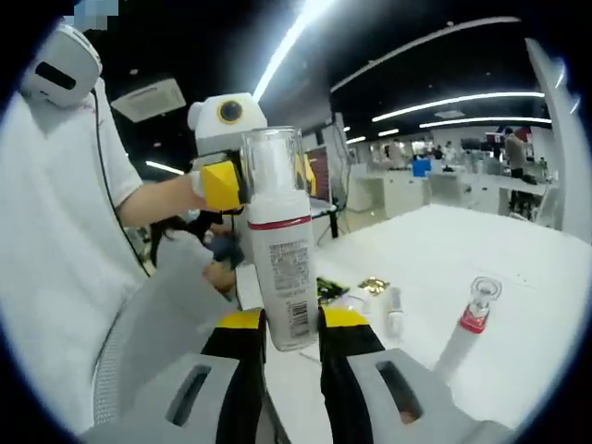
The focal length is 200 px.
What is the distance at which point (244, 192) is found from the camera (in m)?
0.085

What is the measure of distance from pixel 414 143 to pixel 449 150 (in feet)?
3.480

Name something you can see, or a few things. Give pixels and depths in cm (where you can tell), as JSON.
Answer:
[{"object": "small white tube", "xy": [396, 313], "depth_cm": 29.7}, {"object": "red-collared tube", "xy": [467, 335]}]

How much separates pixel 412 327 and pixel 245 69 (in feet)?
9.901

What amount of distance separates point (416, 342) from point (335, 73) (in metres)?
3.694

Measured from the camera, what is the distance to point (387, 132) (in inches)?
182.52

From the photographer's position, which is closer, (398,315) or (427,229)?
(398,315)

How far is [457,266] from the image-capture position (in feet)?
1.286

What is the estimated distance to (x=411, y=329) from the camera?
10.78 inches

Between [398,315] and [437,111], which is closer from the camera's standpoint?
[398,315]

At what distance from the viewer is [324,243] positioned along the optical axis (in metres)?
0.768

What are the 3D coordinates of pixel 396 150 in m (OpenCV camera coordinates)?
(2.582, -1.809, 4.174)

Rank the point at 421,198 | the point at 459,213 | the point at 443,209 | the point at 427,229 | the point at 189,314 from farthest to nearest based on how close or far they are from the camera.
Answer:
the point at 421,198
the point at 443,209
the point at 459,213
the point at 427,229
the point at 189,314

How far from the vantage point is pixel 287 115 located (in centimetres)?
76.3

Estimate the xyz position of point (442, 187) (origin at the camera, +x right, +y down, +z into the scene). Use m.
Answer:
(1.523, -0.361, 1.548)

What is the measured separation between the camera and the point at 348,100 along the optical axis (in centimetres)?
380.5

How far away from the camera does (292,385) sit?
22.5 centimetres

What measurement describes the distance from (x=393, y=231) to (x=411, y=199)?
2060 mm
